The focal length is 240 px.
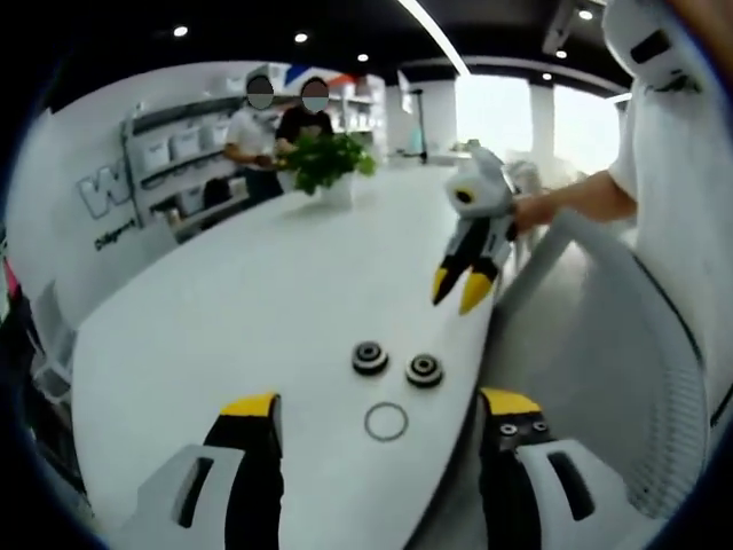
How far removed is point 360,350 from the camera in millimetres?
282

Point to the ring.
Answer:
(387, 421)

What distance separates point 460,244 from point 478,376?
0.550 ft

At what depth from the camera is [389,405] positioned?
23.7cm

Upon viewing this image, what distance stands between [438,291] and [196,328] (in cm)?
42.7

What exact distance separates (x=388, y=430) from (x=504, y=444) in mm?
180

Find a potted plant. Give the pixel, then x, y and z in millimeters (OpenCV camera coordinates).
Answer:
[326,162], at (-167, -424, 780)

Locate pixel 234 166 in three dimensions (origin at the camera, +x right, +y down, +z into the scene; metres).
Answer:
(-1.647, -1.356, 2.295)

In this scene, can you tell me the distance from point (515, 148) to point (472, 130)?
0.977 metres

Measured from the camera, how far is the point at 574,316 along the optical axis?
17.4cm

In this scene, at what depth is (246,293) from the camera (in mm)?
450

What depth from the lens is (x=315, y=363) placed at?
29.4 centimetres

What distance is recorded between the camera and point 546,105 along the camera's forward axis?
2967 mm

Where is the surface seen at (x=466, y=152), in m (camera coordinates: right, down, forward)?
(1.597, -2.223, 3.570)

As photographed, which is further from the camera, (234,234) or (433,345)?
(234,234)

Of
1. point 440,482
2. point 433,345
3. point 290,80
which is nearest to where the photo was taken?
point 440,482

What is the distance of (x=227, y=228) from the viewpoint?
0.908 metres

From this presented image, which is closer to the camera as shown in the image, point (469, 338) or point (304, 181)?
point (469, 338)

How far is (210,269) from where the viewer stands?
571 millimetres
